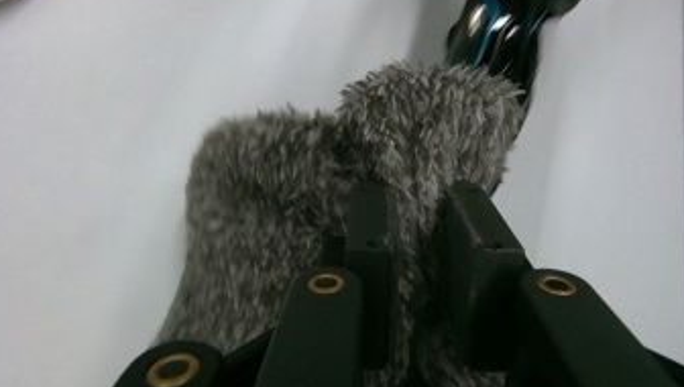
The range from the camera to the grey fuzzy pouch at column 351, row 174 is 101 mm.
Of the point at column 550, row 117 and the point at column 110, row 383, the camera is farther from the point at column 550, row 117.
The range from the camera to the point at column 163, row 62 is 211 mm.
Depth comparison of the point at column 5, row 19 and the point at column 157, row 259: the farther is the point at column 5, row 19.
Along the camera's viewing axis, the point at column 642, row 326 is 169 mm out.
